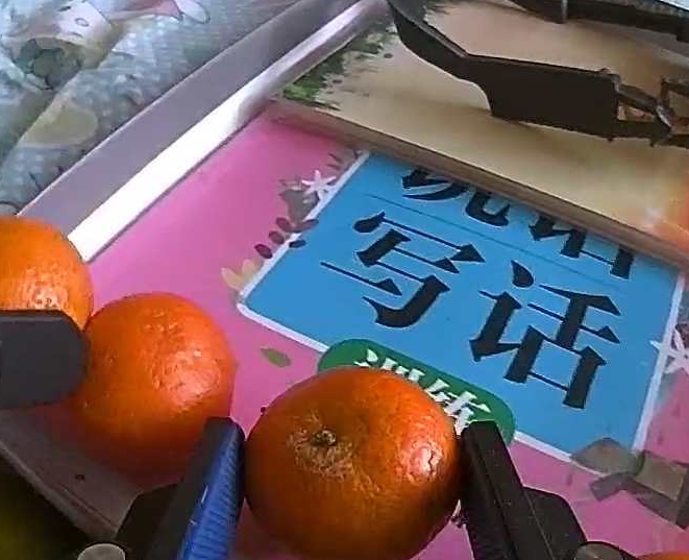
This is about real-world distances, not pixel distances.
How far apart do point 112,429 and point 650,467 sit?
126 mm

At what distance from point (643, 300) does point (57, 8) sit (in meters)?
0.305

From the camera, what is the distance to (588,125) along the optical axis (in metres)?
0.205

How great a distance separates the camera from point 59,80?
10.06 inches

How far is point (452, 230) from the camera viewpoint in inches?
7.75

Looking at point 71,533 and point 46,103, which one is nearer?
point 71,533

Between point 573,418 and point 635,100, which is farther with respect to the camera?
point 635,100

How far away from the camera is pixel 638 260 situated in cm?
18.8

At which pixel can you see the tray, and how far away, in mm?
[204, 143], 224 mm

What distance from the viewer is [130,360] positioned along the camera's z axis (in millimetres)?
126

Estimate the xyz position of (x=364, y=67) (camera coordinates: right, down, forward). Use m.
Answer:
(0.008, -0.085, 0.248)

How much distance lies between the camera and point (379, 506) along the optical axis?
104mm

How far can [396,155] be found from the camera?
8.71 inches

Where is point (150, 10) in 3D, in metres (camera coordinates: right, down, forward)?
(-0.093, -0.128, 0.278)

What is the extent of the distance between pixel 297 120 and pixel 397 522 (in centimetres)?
16.6

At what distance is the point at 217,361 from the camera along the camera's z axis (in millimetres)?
133

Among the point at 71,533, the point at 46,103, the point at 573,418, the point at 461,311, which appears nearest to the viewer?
the point at 71,533
